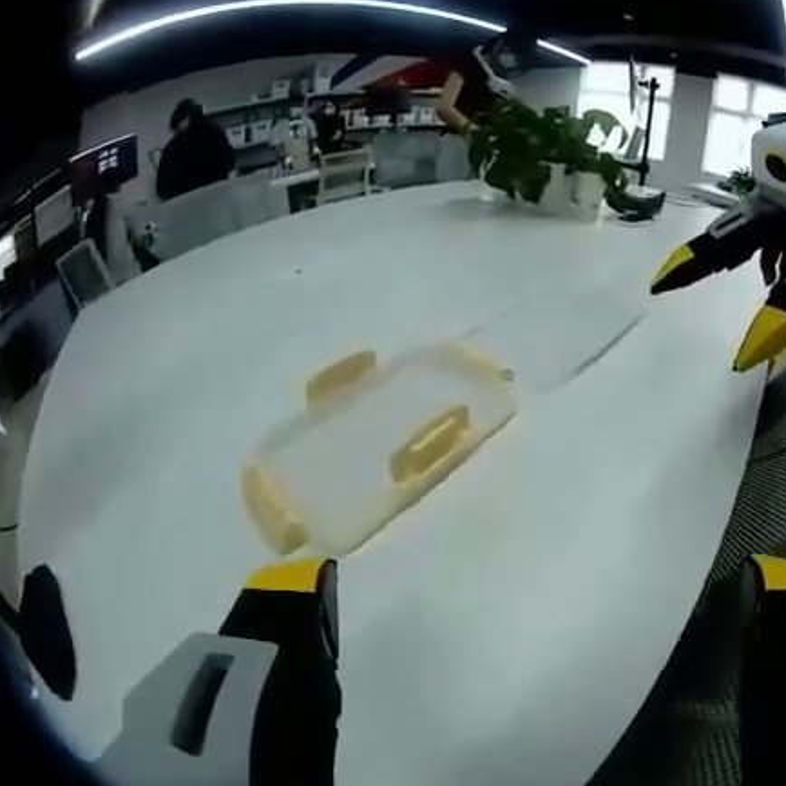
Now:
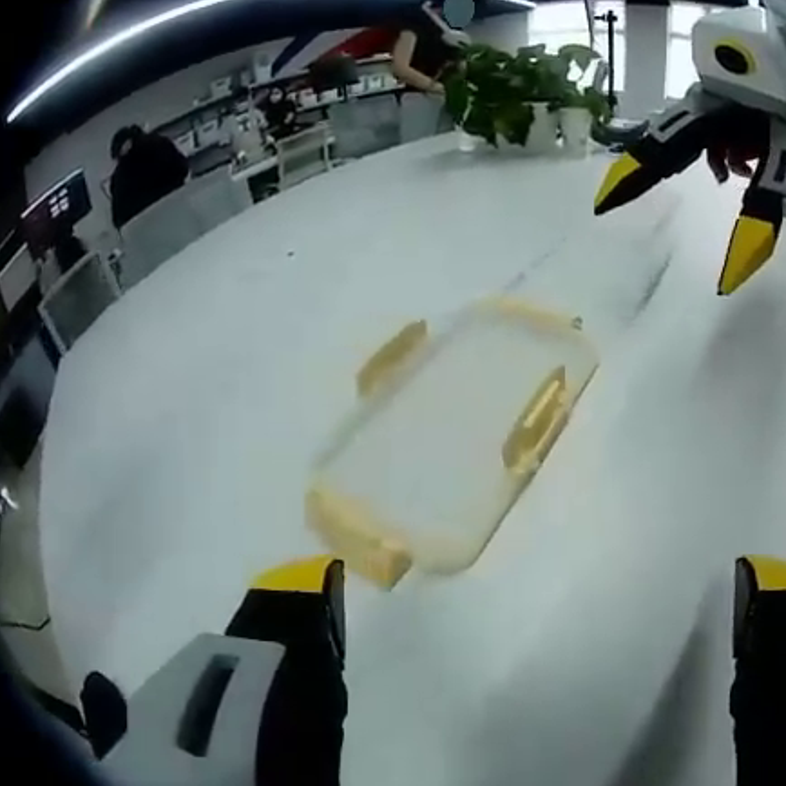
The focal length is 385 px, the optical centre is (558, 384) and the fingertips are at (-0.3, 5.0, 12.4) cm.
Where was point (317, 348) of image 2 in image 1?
[291, 359]
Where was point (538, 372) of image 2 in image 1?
[439, 407]
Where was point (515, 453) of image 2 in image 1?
[403, 471]
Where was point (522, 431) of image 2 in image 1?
[409, 454]
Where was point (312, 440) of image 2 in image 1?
[259, 431]
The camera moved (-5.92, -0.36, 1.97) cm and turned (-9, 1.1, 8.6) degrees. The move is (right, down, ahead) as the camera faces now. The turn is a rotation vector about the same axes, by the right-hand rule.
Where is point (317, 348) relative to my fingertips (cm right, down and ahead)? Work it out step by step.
In image 1: (291, 359)
Lens distortion: too large to triangulate
Depth by eye ≈ 25.7 cm
Right of the camera ≈ -18.8 cm
Down from the camera ≈ -2.8 cm
Offset = (right, down, depth) - fingertips = (-18.8, -2.8, 25.7) - (-0.3, 5.0, 12.4) = (-18.5, -7.8, 13.3) cm
Between the fingers? no
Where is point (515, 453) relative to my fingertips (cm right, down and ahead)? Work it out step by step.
In image 1: (403, 471)
Lens distortion: too large to triangulate
Depth by eye ≈ 17.0 cm
Right of the camera = (x - centre x) · depth / focal length = (515 - 558) · 17.0 / 385 = -1.9 cm
Down from the camera = (y - centre y) · depth / focal length = (453 - 384) · 17.0 / 385 = 3.0 cm
Offset = (right, down, depth) - fingertips = (-1.9, 3.0, 17.0) - (-0.3, 5.0, 12.4) = (-1.6, -2.0, 4.6) cm
Between the fingers? no
